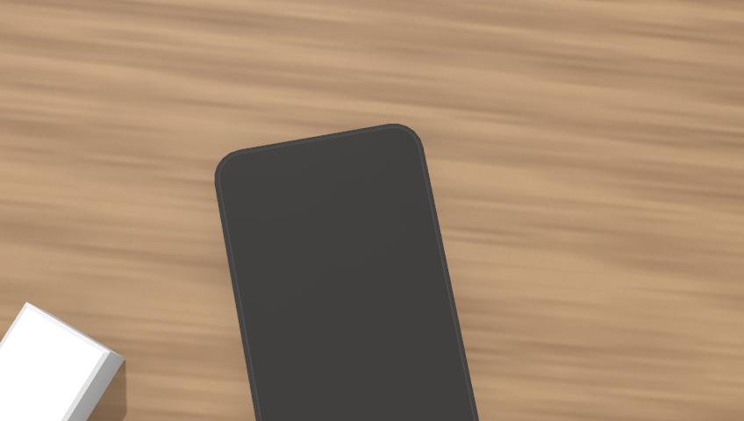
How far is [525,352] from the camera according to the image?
16.89 inches

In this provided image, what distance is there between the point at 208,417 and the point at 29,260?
0.267 feet

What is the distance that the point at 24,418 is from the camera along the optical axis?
1.246ft

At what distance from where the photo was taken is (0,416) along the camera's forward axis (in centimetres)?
37.9

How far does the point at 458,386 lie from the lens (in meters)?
0.417

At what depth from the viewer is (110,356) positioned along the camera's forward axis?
39.0cm

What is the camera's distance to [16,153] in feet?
1.413

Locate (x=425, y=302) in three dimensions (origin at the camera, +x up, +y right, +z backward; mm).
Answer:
(-31, 18, -422)

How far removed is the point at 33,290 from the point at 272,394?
0.293ft

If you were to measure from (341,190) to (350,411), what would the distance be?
0.075 metres

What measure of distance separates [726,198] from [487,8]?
109mm

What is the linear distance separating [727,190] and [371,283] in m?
0.133

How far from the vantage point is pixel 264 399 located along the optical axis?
0.413 meters

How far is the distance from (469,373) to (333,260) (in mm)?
61

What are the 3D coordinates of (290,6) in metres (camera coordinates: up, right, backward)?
(0.073, -0.029, -0.446)

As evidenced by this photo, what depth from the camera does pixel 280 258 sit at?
1.383 ft

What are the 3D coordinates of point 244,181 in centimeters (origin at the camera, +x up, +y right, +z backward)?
(1.0, -4.4, -42.5)

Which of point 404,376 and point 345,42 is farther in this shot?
point 345,42

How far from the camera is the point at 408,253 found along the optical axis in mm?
424

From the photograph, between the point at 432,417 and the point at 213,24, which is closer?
the point at 432,417
